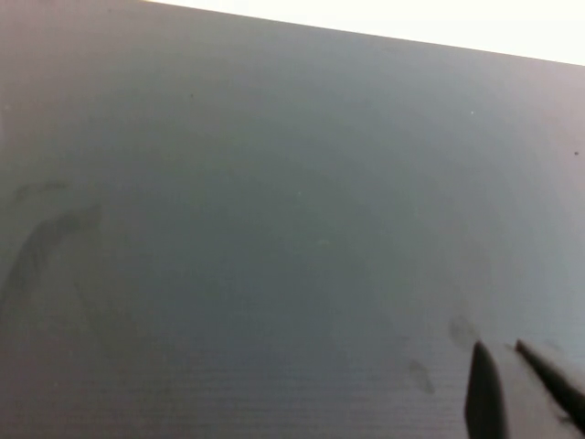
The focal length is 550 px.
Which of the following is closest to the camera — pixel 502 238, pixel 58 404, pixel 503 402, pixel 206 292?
pixel 503 402

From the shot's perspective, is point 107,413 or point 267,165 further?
point 267,165

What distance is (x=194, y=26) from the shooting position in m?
0.465

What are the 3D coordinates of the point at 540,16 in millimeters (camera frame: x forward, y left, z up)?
(533, -245, 201)

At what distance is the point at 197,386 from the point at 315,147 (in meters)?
0.189

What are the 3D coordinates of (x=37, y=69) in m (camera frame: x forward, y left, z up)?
(0.363, 0.162, 0.102)

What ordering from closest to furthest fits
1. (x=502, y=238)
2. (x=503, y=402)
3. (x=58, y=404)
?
1. (x=503, y=402)
2. (x=58, y=404)
3. (x=502, y=238)

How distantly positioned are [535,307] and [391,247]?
0.246ft

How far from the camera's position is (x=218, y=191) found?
29.9 cm

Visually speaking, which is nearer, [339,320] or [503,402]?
[503,402]

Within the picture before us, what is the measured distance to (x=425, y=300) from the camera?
265 mm

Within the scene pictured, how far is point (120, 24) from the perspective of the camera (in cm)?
43.6

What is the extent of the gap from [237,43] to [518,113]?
23.2 cm

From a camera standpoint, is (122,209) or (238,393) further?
(122,209)

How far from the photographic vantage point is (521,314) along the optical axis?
0.887 feet

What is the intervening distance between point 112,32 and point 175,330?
28.7 centimetres

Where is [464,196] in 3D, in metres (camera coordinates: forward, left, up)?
(0.339, -0.110, 0.018)

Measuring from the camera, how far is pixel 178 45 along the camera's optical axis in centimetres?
43.2

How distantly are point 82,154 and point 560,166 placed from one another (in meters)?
0.314

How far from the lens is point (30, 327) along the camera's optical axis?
0.700ft

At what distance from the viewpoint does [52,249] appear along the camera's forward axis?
246 millimetres

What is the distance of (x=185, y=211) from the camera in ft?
0.923

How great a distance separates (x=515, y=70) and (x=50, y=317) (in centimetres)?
45.7
